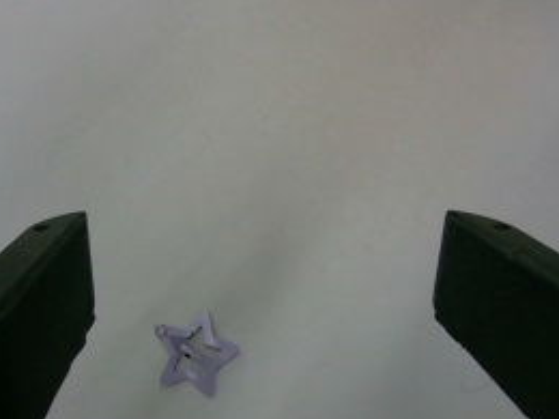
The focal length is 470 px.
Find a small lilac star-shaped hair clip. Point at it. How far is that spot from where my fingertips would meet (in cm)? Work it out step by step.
Where the fingertips would meet: pixel (267, 235), depth ≈ 11.4 cm
Small lilac star-shaped hair clip: pixel (201, 351), depth ≈ 17.0 cm
Forward = object depth − fingertip depth = 17.0 − 11.4 = 5.6 cm
Right of the fingertips ≈ -1.9 cm
Down from the fingertips ≈ 4.6 cm
Distance = √(forward² + right² + down²) = √(5.6² + (-1.9)² + 4.6²) = 7.5 cm
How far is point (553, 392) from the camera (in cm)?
7.3
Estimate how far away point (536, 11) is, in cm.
22.0
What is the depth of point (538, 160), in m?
0.196
